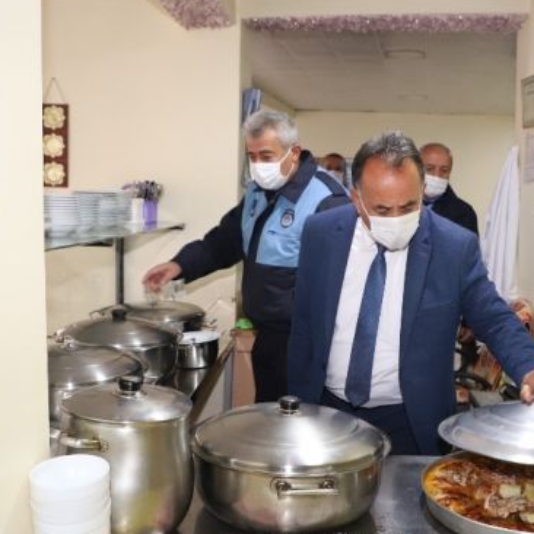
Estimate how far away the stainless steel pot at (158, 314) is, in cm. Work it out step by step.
Opposite edges: (122, 304), (204, 325)
Real size: about 31.7 cm
Size in the image = sqrt((204 - 122)^2 + (325 - 304)^2) = 85 px
Focal length: about 670 px
Depth = focal length * real size / size in the image = 670 * 31.7 / 85 = 249.9 cm
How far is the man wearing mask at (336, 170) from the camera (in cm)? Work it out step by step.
Opposite edges: (319, 159), (347, 184)
Real size: about 39.6 cm
Size in the image = sqrt((347 - 319)^2 + (184 - 159)^2) = 38 px
Depth = focal length * real size / size in the image = 670 * 39.6 / 38 = 698.2 cm
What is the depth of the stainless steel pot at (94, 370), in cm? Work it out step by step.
Opposite edges: (47, 368), (144, 368)
Real size: about 22.3 cm
Size in the image = 144 - 47 = 97 px
Depth = focal length * real size / size in the image = 670 * 22.3 / 97 = 154.0 cm
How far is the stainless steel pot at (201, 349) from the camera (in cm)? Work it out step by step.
Opposite edges: (178, 349), (219, 349)
Real size: about 15.0 cm
Size in the image = 219 - 178 = 41 px
Depth = focal length * real size / size in the image = 670 * 15.0 / 41 = 245.1 cm
